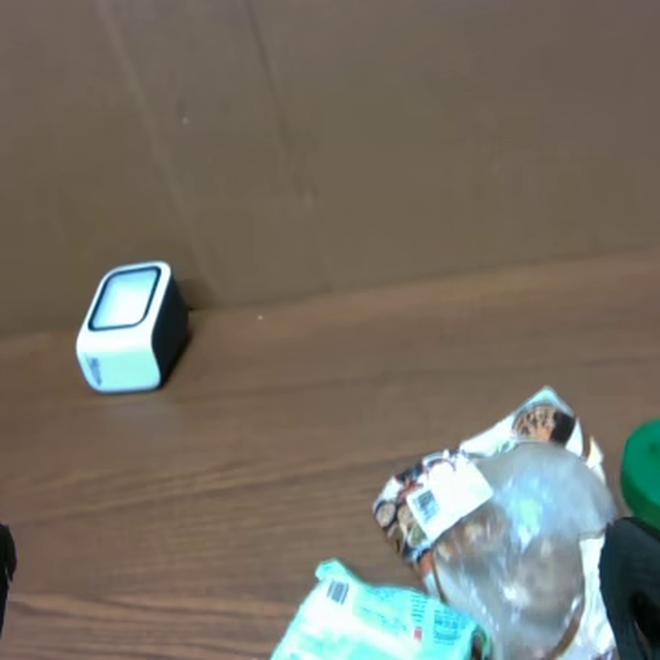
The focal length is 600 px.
Quick one: fingertip distance to the teal packet? In inches, please. Answer: 10.5 in
